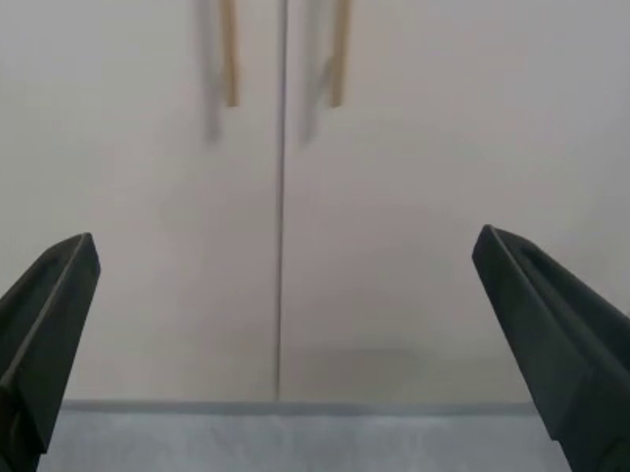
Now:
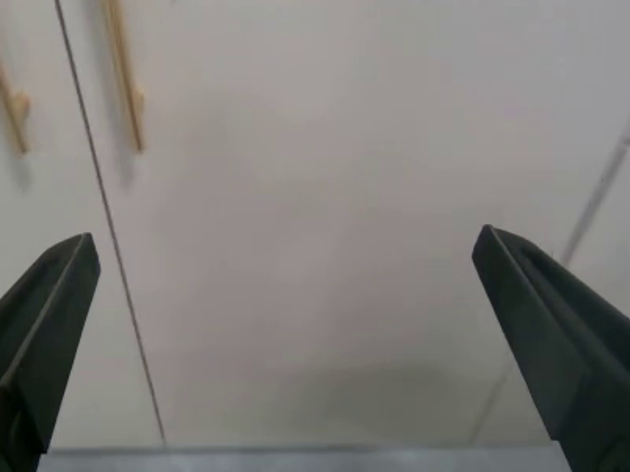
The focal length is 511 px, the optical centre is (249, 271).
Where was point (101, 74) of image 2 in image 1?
[313, 39]
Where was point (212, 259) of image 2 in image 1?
[365, 212]
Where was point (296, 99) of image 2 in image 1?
[475, 65]
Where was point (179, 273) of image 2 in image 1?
[332, 225]
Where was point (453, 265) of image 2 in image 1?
[577, 221]
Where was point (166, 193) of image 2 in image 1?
[341, 149]
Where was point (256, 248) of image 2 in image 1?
[406, 202]
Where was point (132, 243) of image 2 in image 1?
[298, 195]
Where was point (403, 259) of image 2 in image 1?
[534, 214]
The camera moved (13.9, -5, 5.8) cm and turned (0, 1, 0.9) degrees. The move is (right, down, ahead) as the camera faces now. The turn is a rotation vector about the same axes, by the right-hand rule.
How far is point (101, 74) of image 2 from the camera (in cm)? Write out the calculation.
Match in image 1: (313, 39)
Lens distortion: small
Corrected for the turn = (313, 39) rotated by (0, -1, -0.9) degrees = (300, 39)
Parallax in x = 300 - 101 = 199 px
Pixels from centre = 300 - 249 = 51 px
Depth = (focal length × move right - pixels from centre × move ahead) / parallax = (511 × 13.9 - 51 × 5.8) / 199 = (7102.9 - 295.8) / 199 = 6807.1 / 199 = 34.2 cm
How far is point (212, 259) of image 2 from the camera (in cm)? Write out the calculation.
Match in image 1: (365, 212)
Lens distortion: small
Corrected for the turn = (365, 212) rotated by (0, -1, -0.9) degrees = (355, 210)
Parallax in x = 355 - 212 = 143 px
Pixels from centre = 355 - 249 = 106 px
Depth = (focal length × move right - pixels from centre × move ahead) / parallax = (511 × 13.9 - 106 × 5.8) / 143 = (7102.9 - 614.8) / 143 = 6488.1 / 143 = 45.4 cm
